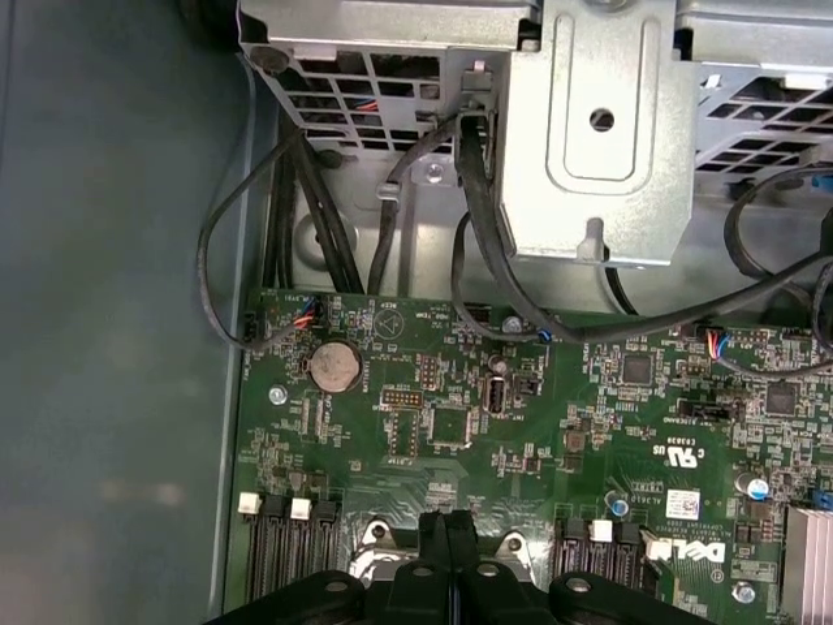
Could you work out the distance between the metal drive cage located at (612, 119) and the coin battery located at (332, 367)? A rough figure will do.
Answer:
13 centimeters
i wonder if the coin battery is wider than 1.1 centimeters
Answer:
yes
